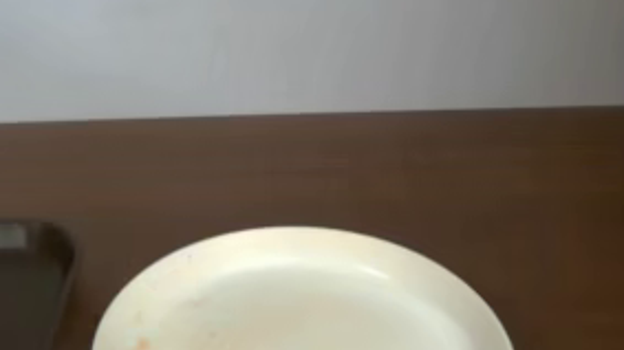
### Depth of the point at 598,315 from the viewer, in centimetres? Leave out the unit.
39.6

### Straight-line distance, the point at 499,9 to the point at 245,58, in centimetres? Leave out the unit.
21.1

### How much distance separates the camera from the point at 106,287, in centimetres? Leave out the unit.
40.3

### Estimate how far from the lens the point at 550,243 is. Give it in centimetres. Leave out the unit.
46.0

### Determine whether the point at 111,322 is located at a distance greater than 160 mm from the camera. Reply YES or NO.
YES

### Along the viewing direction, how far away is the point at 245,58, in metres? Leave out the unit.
0.610

